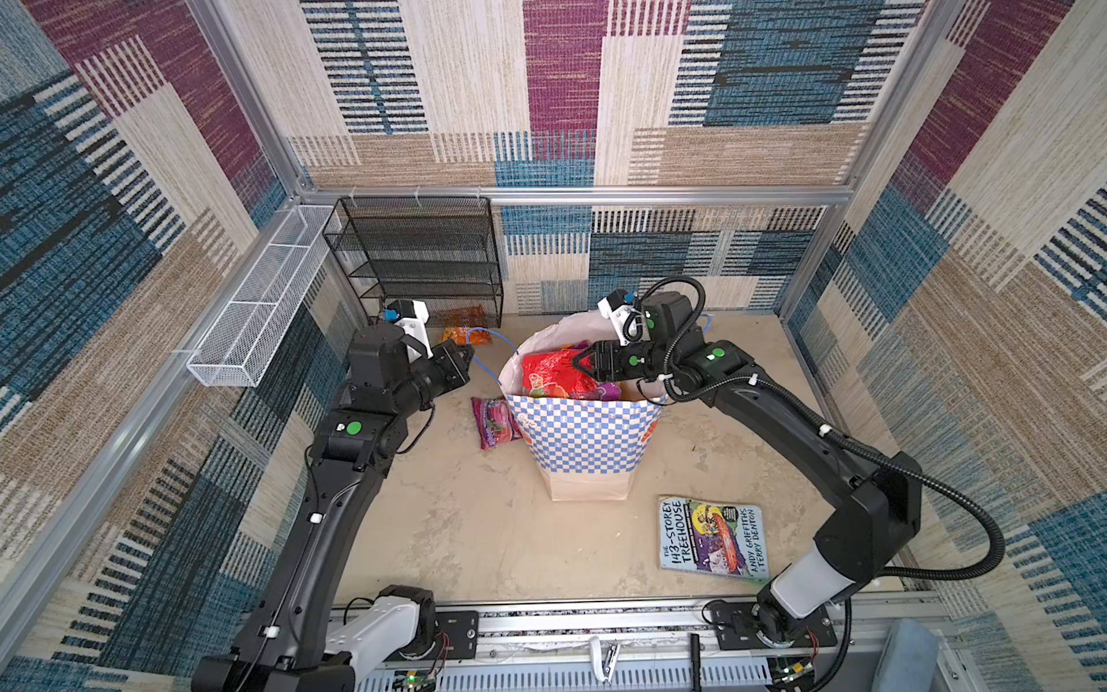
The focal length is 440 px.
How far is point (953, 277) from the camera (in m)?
0.738
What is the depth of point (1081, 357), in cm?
55.9
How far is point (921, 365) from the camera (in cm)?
81.2
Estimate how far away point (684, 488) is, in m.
0.919
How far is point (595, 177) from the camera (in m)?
0.973
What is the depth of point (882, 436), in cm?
91.5
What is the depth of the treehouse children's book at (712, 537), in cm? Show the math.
Actual span ≈ 19.7 cm
Edges: (658, 532), (765, 542)
Span in pixels = √((765 − 658)² + (542 − 532)²) = 107 px
Distance = focal length × actual span ÷ span in pixels = 440 × 19.7 ÷ 107 = 81.0 cm
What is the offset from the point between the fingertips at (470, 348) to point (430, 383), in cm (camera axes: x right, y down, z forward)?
-3.0, 5.0, -12.0
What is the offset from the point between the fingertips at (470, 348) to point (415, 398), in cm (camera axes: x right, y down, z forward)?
-4.2, 6.8, -14.5
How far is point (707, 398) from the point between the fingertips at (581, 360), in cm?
26.0
